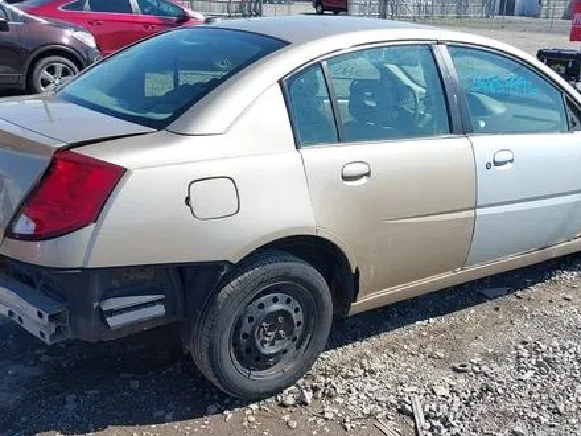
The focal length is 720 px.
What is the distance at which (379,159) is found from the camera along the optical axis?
3510 mm

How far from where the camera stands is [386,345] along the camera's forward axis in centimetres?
400

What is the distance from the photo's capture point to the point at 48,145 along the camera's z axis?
2894 mm

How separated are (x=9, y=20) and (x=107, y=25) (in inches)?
110

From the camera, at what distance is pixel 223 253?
3.03 metres

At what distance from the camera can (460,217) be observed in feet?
12.7

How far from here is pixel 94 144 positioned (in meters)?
2.92

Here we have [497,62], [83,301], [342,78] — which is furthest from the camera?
[497,62]

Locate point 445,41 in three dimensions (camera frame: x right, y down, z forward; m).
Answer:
(0.85, -0.96, 3.92)

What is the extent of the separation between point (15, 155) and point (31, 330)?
2.40ft

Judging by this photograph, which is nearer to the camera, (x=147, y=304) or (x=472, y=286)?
(x=147, y=304)

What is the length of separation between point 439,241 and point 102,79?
198 cm

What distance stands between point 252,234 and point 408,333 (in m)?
1.48

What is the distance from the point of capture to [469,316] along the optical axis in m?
4.39

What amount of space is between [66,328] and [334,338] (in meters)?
1.65

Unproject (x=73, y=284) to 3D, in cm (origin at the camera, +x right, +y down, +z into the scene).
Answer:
(-86, 26, 287)

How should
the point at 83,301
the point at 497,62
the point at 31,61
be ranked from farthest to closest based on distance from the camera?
the point at 31,61 > the point at 497,62 > the point at 83,301

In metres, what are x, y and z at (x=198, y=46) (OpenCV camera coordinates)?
(-0.47, -0.88, 3.73)

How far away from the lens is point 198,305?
3107 millimetres

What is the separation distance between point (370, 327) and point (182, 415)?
4.41 ft

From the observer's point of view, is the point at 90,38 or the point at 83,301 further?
the point at 90,38

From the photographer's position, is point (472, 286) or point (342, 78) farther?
point (472, 286)

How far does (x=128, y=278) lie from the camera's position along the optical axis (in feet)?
9.73
